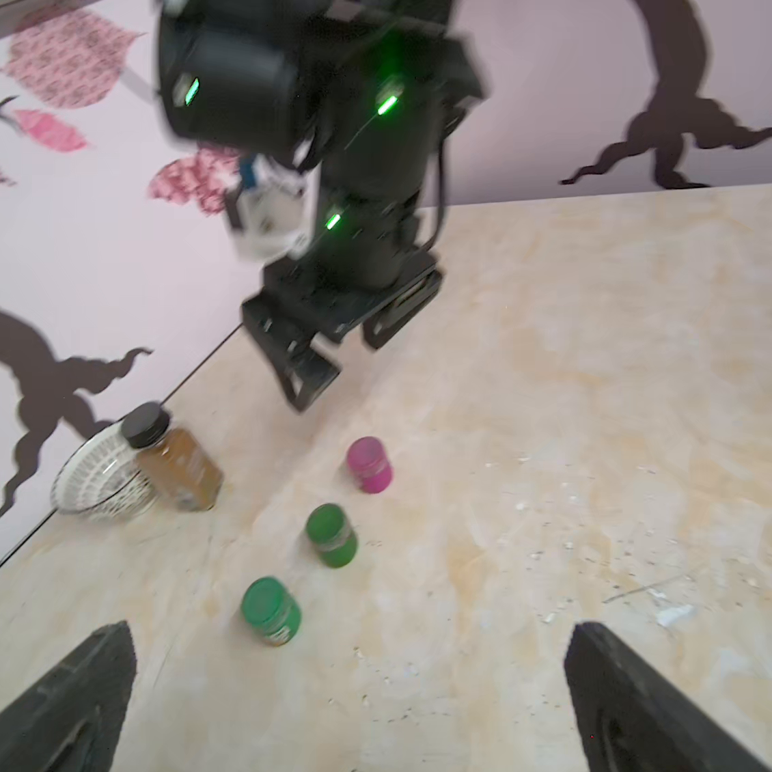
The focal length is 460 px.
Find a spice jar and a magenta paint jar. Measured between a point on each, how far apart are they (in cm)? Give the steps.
Spice jar: pixel (176, 465), depth: about 41.0 cm
Magenta paint jar: pixel (367, 459), depth: about 38.2 cm
Offset across the image: about 17.0 cm
Depth offset = 41.0 - 38.2 = 2.8 cm
Total distance = sqrt(offset across the image^2 + depth offset^2) = sqrt(17.0^2 + 2.8^2) = 17.2 cm
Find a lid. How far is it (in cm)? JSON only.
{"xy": [267, 596], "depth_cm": 32.1}
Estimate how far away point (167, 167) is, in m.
0.619
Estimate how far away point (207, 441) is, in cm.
52.5
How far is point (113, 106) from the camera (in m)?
0.555
